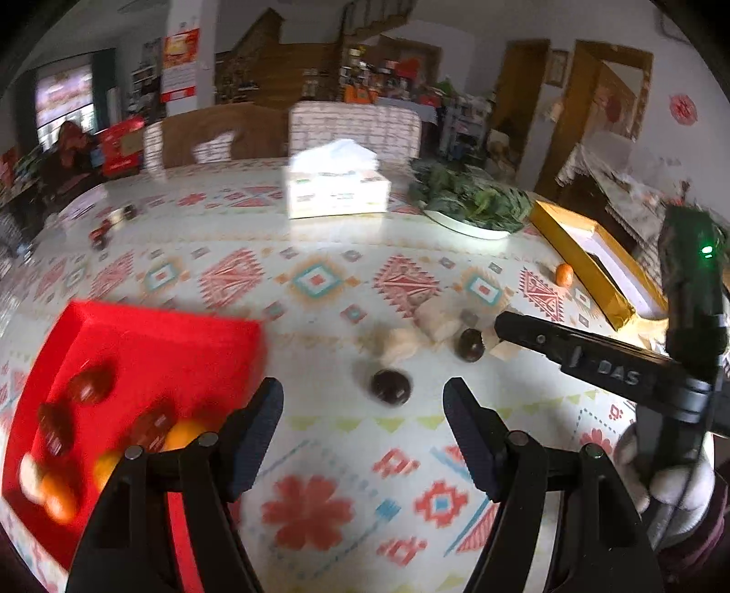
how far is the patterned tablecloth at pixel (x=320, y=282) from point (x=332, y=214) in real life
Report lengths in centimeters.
13.5 centimeters.
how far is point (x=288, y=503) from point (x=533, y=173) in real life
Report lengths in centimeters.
319.7 centimeters.
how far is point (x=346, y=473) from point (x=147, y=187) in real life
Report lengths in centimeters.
66.3 centimeters.
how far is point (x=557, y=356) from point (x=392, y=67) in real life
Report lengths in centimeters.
321.3 centimeters.
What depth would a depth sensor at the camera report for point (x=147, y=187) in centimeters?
44.0 centimeters.
